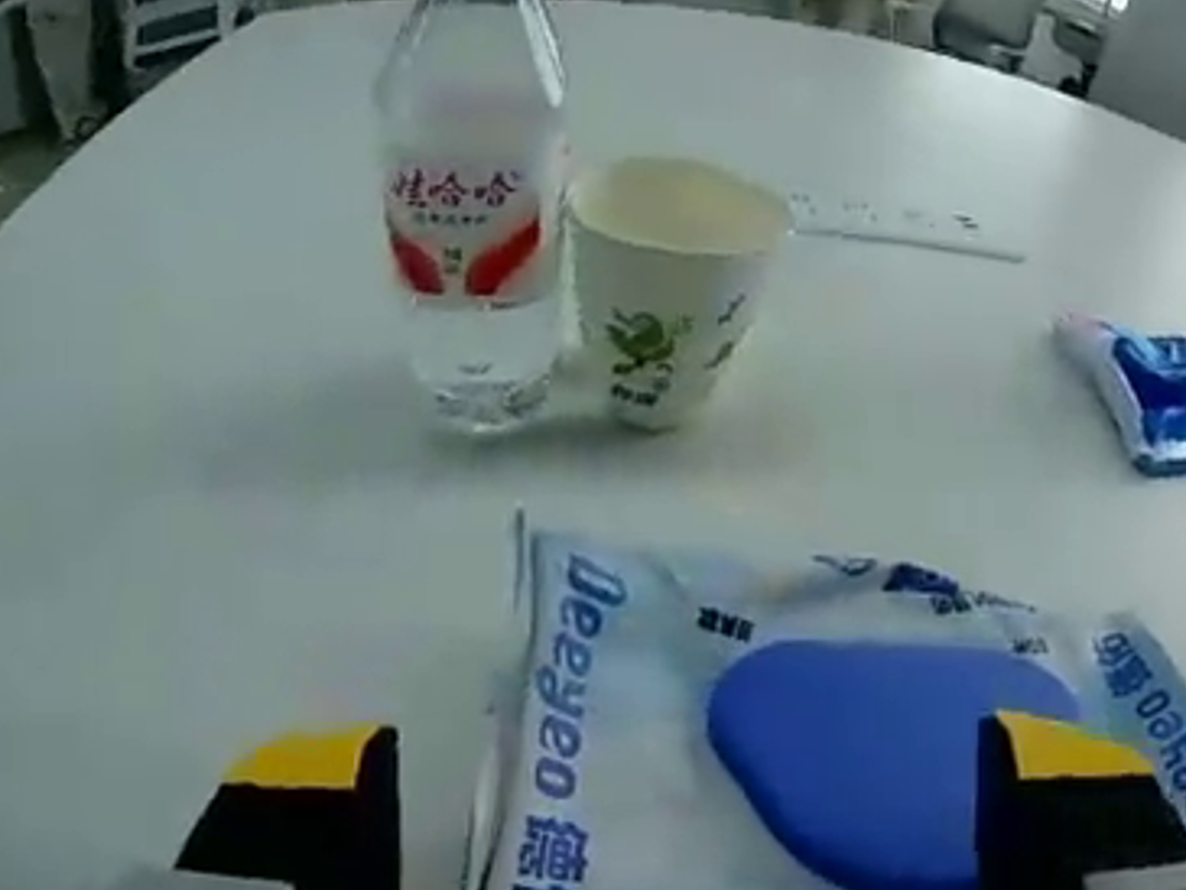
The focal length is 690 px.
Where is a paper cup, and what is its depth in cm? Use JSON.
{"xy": [674, 290], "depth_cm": 20.3}
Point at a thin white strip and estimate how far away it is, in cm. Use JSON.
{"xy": [911, 225], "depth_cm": 41.1}
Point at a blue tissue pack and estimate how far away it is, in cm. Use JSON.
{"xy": [1168, 388], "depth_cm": 30.5}
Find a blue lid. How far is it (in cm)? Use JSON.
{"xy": [846, 761], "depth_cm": 14.2}
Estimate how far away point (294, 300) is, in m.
0.28
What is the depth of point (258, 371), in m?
0.24
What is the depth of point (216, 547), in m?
0.19
